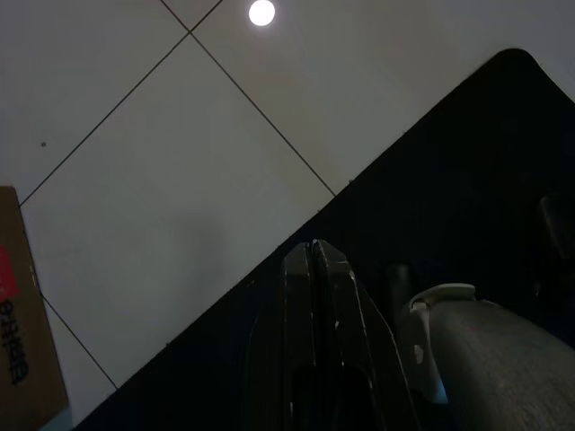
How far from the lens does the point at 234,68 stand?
0.666m

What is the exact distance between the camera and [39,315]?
2.417 ft

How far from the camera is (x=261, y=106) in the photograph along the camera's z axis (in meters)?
0.665

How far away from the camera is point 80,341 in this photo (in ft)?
2.438

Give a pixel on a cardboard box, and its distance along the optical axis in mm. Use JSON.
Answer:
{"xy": [25, 313], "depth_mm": 710}

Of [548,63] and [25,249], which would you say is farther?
[25,249]

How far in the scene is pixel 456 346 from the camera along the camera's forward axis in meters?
0.215

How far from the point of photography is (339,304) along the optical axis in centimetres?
7.4

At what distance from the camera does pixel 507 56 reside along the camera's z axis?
1.984ft

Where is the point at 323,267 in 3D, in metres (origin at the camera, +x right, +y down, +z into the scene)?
(0.008, 0.012, 0.086)

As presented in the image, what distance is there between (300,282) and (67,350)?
84.6 centimetres

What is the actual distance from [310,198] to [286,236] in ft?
0.273

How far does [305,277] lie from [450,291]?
26.9 cm

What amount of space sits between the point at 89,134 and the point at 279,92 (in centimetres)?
40.0

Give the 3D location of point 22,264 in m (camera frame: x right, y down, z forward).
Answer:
(-0.540, 0.097, 0.735)

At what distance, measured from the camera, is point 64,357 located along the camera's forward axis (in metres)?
0.747
